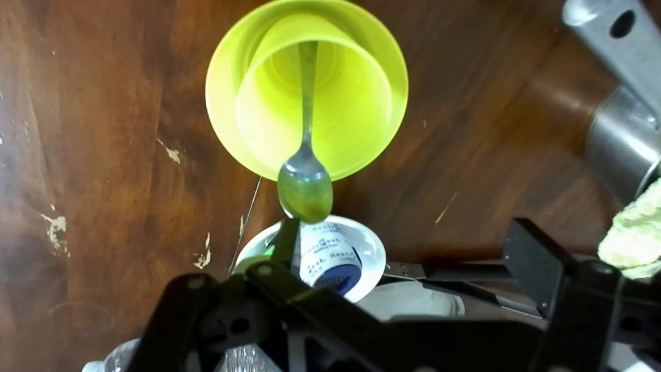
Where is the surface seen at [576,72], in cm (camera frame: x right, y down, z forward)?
(19.5, -9.0, 30.2)

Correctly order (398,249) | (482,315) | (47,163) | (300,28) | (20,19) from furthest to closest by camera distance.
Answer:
(482,315) → (398,249) → (47,163) → (20,19) → (300,28)

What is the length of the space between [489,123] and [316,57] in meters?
0.158

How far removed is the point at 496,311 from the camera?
492 millimetres

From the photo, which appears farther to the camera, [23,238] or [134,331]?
[134,331]

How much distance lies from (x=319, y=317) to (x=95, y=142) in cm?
26.0

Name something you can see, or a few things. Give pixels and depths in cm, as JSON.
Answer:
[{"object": "yellow bowl", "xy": [220, 95], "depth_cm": 22.7}, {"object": "spoon", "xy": [304, 180], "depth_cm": 19.5}, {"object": "yellow cup", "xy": [343, 100], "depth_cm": 26.1}]

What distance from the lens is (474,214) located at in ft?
1.255

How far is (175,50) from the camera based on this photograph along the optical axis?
246 millimetres

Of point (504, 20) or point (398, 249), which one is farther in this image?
point (398, 249)

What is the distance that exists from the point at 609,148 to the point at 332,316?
32.3 cm

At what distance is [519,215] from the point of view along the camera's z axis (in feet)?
1.289

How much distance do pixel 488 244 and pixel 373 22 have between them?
296 millimetres

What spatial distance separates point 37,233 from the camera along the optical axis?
31.9 cm

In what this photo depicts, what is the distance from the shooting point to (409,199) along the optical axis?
35.8cm

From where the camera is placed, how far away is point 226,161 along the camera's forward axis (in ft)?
0.996

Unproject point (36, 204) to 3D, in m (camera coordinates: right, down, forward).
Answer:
(-0.231, 0.015, 0.301)

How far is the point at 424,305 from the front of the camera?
444 mm
